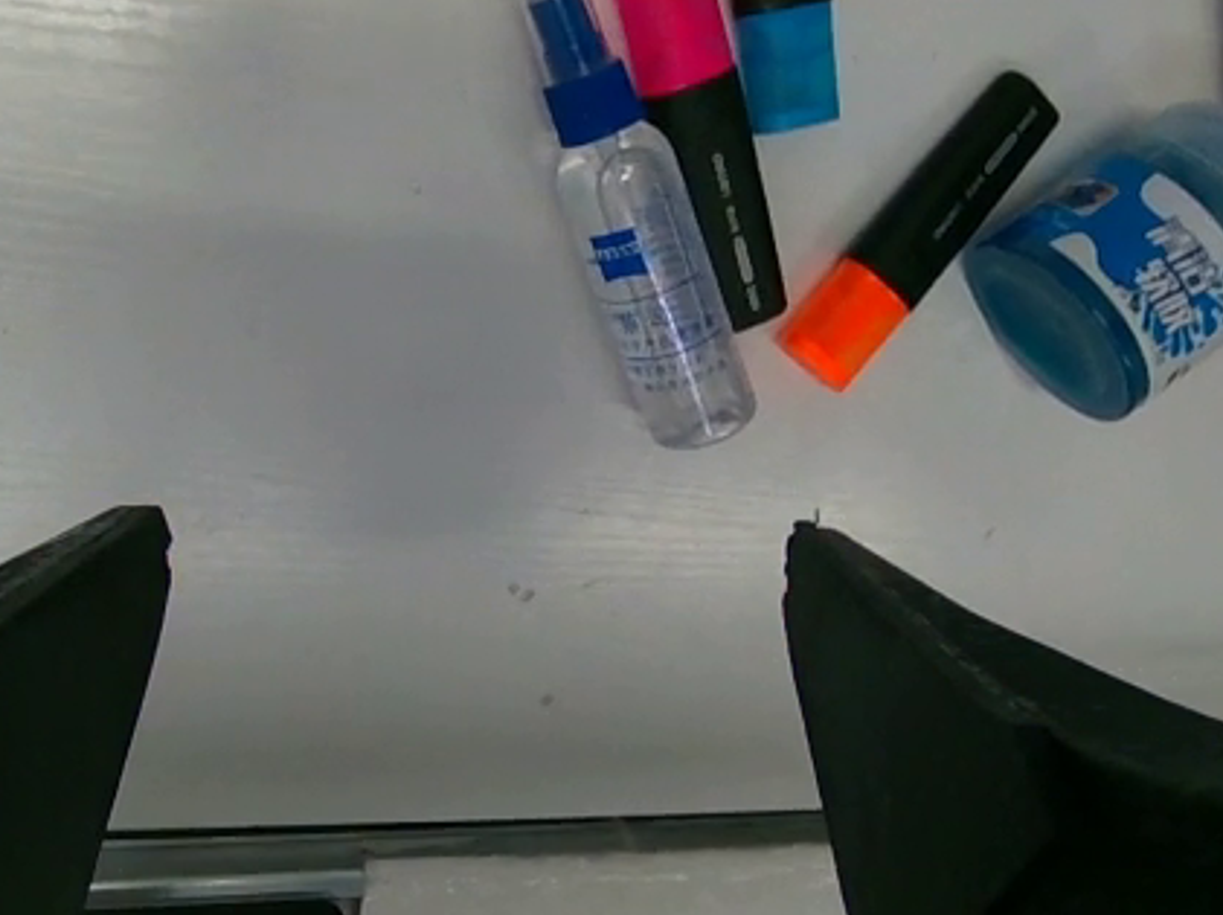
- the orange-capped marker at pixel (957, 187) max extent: 4 in.
